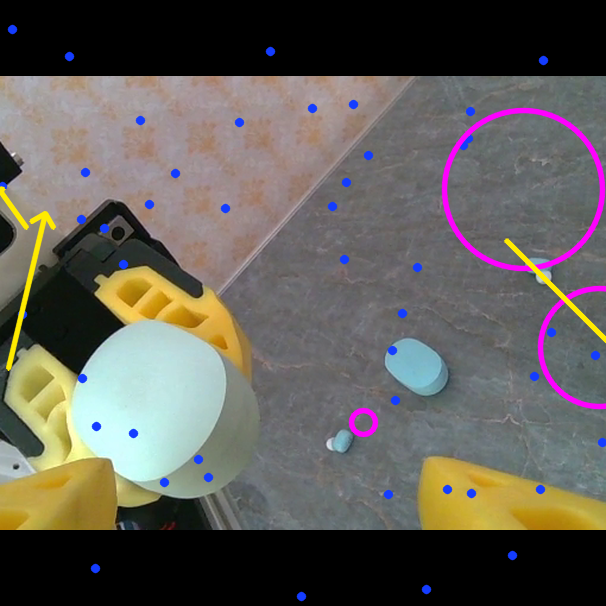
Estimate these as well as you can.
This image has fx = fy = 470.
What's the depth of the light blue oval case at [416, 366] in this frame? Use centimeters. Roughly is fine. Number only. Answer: 42
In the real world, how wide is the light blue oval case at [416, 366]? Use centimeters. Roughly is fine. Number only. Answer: 4
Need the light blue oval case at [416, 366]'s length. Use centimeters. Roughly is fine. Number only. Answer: 6
